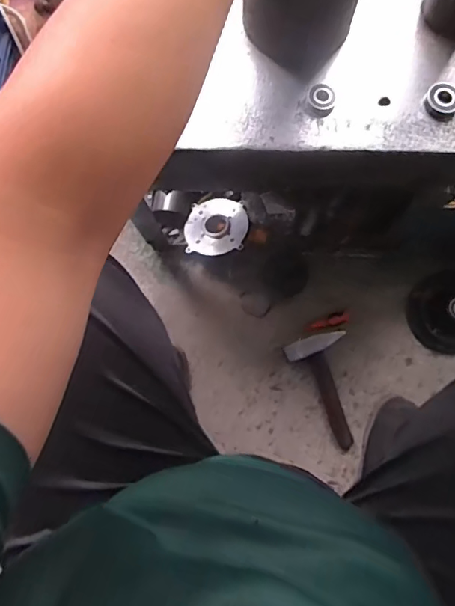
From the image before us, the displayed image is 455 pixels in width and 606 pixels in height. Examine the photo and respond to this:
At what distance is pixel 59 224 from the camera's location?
0.223 meters

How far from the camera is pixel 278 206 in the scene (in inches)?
35.78

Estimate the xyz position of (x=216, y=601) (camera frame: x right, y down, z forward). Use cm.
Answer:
(-0.5, 14.9, 28.5)

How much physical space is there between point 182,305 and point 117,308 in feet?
1.513

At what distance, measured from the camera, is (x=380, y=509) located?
0.519m

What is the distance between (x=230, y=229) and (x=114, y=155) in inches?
27.40

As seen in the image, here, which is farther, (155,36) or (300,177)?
(300,177)

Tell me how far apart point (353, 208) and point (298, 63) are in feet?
1.384

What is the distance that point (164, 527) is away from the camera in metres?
0.384

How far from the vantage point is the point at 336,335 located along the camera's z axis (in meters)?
0.906

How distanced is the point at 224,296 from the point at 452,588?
59.9 centimetres

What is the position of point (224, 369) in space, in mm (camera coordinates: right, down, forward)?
(-4, 115, 951)

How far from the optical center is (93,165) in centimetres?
21.9

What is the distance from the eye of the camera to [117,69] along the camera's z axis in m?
0.212

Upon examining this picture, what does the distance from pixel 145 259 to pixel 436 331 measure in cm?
56.3

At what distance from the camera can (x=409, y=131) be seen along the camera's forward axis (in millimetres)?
526

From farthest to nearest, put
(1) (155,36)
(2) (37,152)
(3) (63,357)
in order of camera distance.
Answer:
(3) (63,357), (1) (155,36), (2) (37,152)

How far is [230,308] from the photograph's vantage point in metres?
0.958

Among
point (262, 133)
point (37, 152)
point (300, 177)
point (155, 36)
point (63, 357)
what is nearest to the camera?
point (37, 152)

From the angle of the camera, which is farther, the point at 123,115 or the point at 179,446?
the point at 179,446

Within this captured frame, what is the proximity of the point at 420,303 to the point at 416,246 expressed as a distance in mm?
107

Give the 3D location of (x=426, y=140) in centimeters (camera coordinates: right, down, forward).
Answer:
(22.6, -18.5, 52.5)
